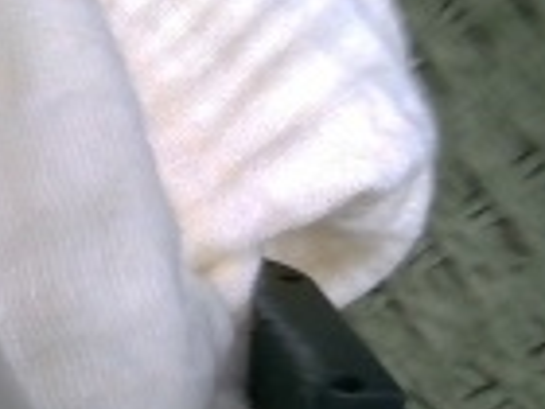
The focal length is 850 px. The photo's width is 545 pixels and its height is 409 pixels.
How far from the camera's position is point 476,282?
0.480ft

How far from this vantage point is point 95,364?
0.246ft

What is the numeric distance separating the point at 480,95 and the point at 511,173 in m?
0.014

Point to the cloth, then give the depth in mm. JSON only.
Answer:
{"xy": [13, 290], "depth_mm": 76}

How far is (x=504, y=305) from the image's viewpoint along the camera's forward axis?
0.147 m

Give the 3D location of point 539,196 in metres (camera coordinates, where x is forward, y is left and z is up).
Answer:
(0.152, -0.041, 0.001)

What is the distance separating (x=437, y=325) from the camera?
0.143 meters

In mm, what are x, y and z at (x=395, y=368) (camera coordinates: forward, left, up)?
(140, -18, -26)

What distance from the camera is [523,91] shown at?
0.504 ft

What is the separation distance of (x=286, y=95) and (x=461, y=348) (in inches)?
2.58

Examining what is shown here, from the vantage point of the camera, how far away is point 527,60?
0.155 meters

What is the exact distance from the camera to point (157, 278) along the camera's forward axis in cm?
8.0

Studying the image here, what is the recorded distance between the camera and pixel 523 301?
14.8 cm

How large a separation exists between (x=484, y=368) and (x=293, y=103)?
0.069 m
